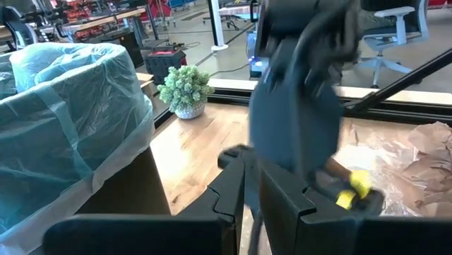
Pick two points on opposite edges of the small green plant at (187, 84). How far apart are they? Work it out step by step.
Actual size ≈ 14.5 cm
Edges: (159, 95), (209, 77)
Apparent size = √((209 - 159)² + (95 - 77)²) = 53 px
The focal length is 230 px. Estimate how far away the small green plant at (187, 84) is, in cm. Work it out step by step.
Depth = focal length · actual size / apparent size = 230 · 14.5 / 53 = 62.9 cm
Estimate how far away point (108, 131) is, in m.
0.22
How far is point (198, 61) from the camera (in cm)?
342.7
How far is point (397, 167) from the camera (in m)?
0.43
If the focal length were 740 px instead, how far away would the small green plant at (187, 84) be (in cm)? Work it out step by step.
Depth = focal length · actual size / apparent size = 740 · 14.5 / 53 = 202.5 cm
